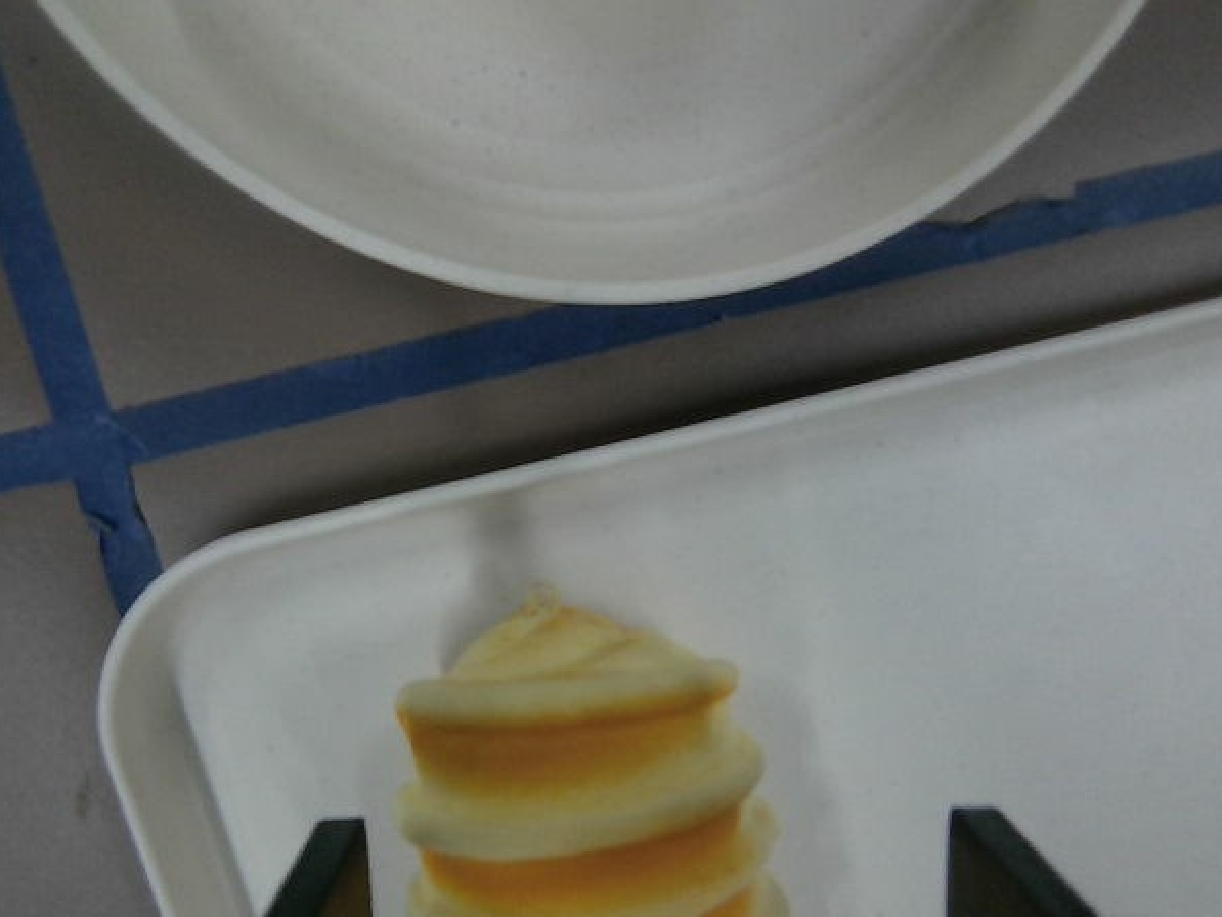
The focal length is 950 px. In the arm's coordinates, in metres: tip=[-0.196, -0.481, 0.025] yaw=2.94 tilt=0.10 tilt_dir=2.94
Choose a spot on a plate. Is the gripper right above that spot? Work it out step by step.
Plate: at (606, 152)
Where the gripper would land: (651, 833)
Offset right in the image ≈ -0.003 m
Offset up in the image ≈ 0.115 m
Image right, in the arm's axes = (cos(yaw), sin(yaw)) = (cos(2.94), sin(2.94)) = (-0.980, 0.200)
Image up, in the arm's axes = (-sin(yaw), cos(yaw)) = (-0.200, -0.980)
Move = offset right × image right + offset up × image up = -0.003 × (-0.980, 0.200) + 0.115 × (-0.200, -0.980) = (-0.020, -0.113) m
Target = tip + move = (-0.196, -0.481) + (-0.020, -0.113) = (-0.216, -0.594) m
Distance to move = √((-0.020)² + (-0.113)²) = 0.115 m
Lined up (within 0.02 m)? 0.115 ≥ 0.02, so no
